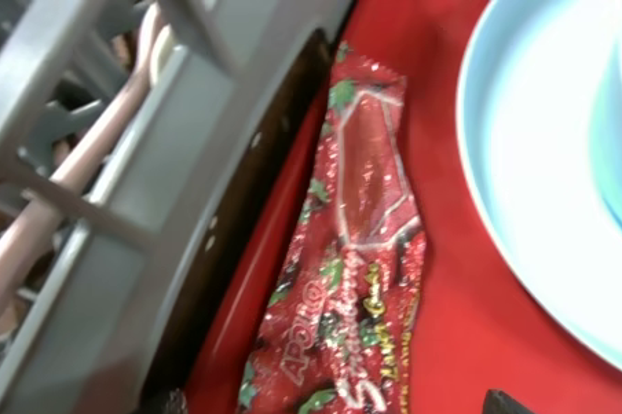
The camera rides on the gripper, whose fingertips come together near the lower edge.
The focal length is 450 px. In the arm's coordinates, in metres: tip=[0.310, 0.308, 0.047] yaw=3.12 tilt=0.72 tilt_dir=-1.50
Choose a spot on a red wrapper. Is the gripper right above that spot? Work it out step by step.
Red wrapper: pixel (324, 391)
Where the gripper would land: (344, 399)
Gap right in the image ≈ -0.007 m
Gap up in the image ≈ 0.002 m
Image right, in the arm's axes = (cos(yaw), sin(yaw)) = (cos(3.12), sin(3.12)) = (-1.000, 0.022)
Image up, in the arm's axes = (-sin(yaw), cos(yaw)) = (-0.022, -1.000)
Move = gap right · image right + gap up · image up = -0.007 · (-1.000, 0.022) + 0.002 · (-0.022, -1.000) = (0.007, -0.002) m
New position = tip + move = (0.310, 0.308) + (0.007, -0.002) = (0.317, 0.306) m
Distance to move = √(0.007² + (-0.002)²) = 0.007 m
Lined up (within 0.02 m)? 0.007 < 0.02, so yes
